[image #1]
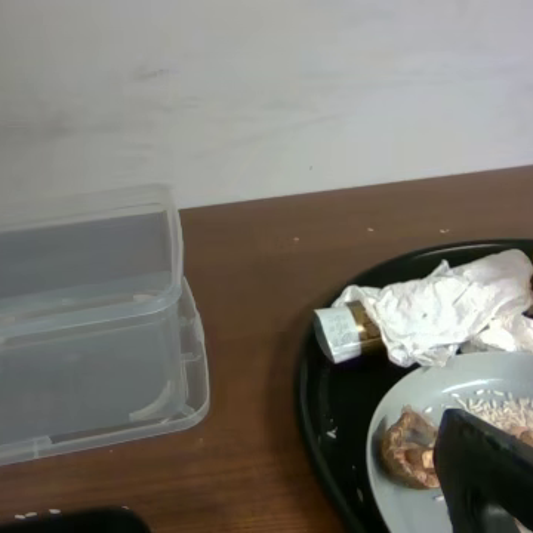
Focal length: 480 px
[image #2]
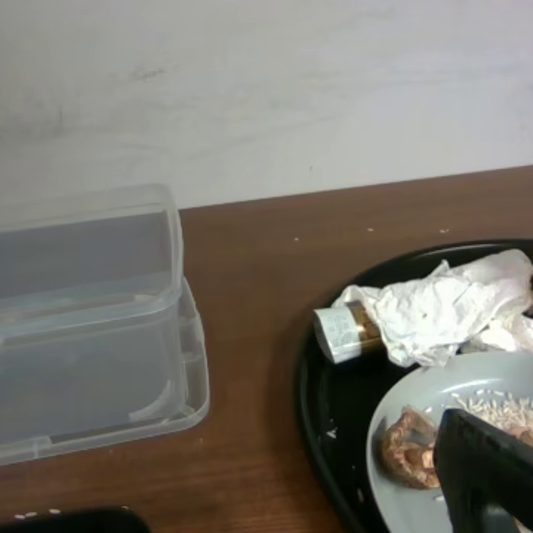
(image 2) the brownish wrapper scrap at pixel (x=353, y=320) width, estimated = 37 mm
